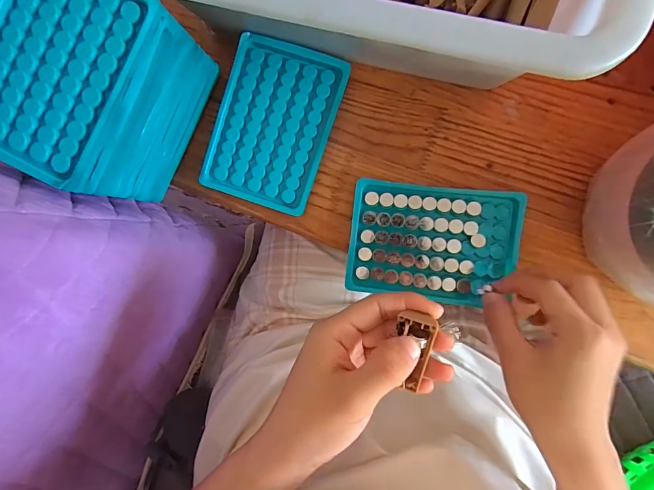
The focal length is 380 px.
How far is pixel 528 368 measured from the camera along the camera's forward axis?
254 millimetres

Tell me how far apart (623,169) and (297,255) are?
0.256 m

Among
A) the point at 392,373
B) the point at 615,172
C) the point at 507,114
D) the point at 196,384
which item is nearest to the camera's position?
the point at 392,373

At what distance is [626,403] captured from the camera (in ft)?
1.383

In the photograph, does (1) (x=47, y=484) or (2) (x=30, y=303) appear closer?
(2) (x=30, y=303)

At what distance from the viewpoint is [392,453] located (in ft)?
0.867

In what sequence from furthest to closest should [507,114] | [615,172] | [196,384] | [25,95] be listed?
1. [196,384]
2. [507,114]
3. [615,172]
4. [25,95]

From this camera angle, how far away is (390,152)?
1.075ft

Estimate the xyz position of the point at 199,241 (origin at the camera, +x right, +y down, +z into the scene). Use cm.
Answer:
(-12.4, -0.3, 36.6)

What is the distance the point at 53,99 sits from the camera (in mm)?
229

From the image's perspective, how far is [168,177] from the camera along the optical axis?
0.331m

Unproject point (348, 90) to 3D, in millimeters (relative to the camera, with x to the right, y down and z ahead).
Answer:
(17, -130, 324)

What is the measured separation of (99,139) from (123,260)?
84 mm

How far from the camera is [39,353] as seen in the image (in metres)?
0.229

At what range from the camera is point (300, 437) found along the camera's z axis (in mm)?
204

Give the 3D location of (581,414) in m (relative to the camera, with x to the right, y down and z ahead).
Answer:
(0.152, 0.102, 0.239)

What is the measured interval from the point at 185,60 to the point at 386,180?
18.1cm

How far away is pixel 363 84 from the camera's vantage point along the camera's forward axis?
1.063 feet

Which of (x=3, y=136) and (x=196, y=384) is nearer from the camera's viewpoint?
(x=3, y=136)

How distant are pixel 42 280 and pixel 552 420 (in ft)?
1.035

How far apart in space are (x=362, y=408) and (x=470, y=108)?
9.79 inches

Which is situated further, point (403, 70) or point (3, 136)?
point (403, 70)
